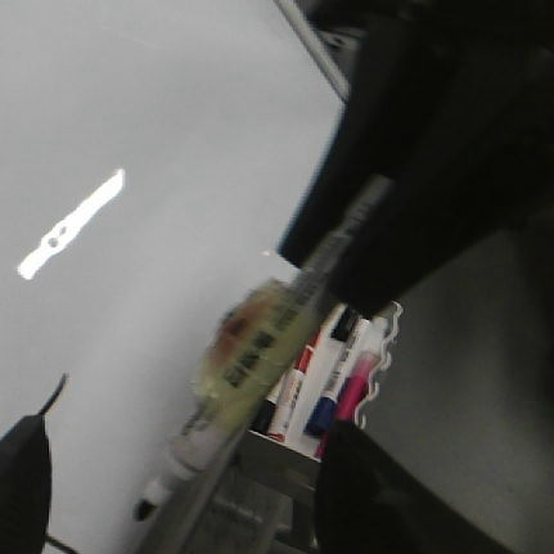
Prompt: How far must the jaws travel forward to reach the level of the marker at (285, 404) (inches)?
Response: 14.1 in or so.

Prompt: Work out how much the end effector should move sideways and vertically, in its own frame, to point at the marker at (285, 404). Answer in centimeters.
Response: Go 8.8 cm to the right and 20.6 cm down.

